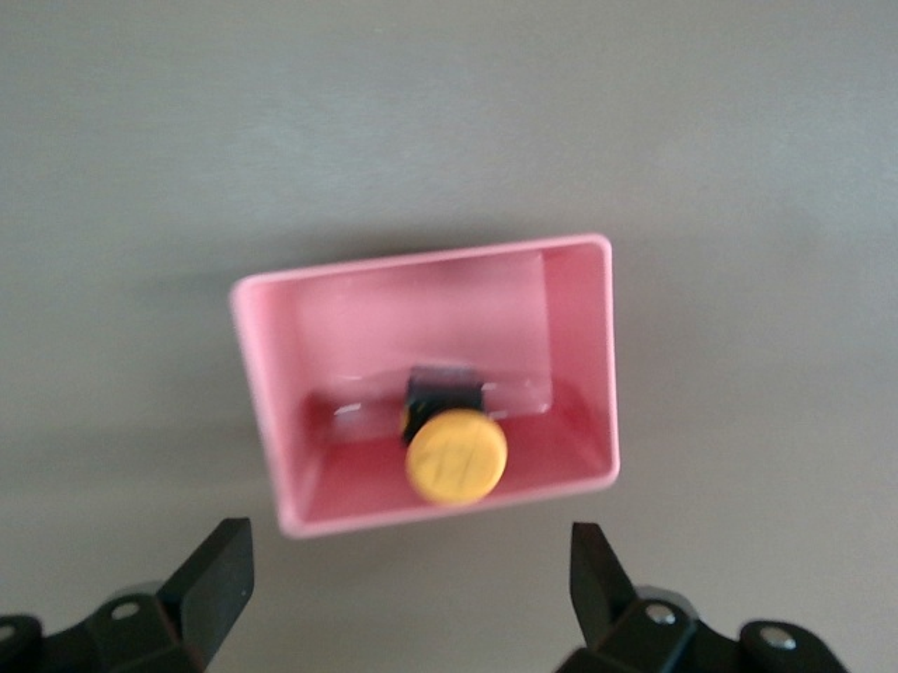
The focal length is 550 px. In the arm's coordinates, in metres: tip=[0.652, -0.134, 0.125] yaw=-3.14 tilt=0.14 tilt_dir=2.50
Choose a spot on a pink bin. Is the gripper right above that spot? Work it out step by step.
Pink bin: pixel (334, 335)
Spot straight below the gripper: (408, 462)
Offset right in the picture ≈ -0.034 m
Offset up in the picture ≈ 0.038 m
Picture right, in the arm's axes = (cos(yaw), sin(yaw)) = (cos(-3.14), sin(-3.14)) = (-1.000, -0.002)
Picture up, in the arm's axes = (-sin(yaw), cos(yaw)) = (0.002, -1.000)
Move = offset right × picture right + offset up × picture up = -0.034 × (-1.000, -0.002) + 0.038 × (0.002, -1.000) = (0.034, -0.038) m
New position = tip + move = (0.652, -0.134) + (0.034, -0.038) = (0.686, -0.172) m
Length of the move = √(0.034² + (-0.038)²) = 0.051 m
Lined up (within 0.02 m)? 0.051 ≥ 0.02, so no
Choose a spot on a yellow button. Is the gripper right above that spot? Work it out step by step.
Yellow button: pixel (456, 456)
Spot straight below the gripper: (408, 462)
Offset right in the picture ≈ 0.018 m
Offset up in the picture ≈ 0.003 m
Picture right, in the arm's axes = (cos(yaw), sin(yaw)) = (cos(-3.14), sin(-3.14)) = (-1.000, -0.002)
Picture up, in the arm's axes = (-sin(yaw), cos(yaw)) = (0.002, -1.000)
Move = offset right × picture right + offset up × picture up = 0.018 × (-1.000, -0.002) + 0.003 × (0.002, -1.000) = (-0.018, -0.003) m
New position = tip + move = (0.652, -0.134) + (-0.018, -0.003) = (0.634, -0.137) m
Length of the move = √((-0.018)² + (-0.003)²) = 0.018 m
Lined up (within 0.02 m)? 0.018 < 0.02, so yes
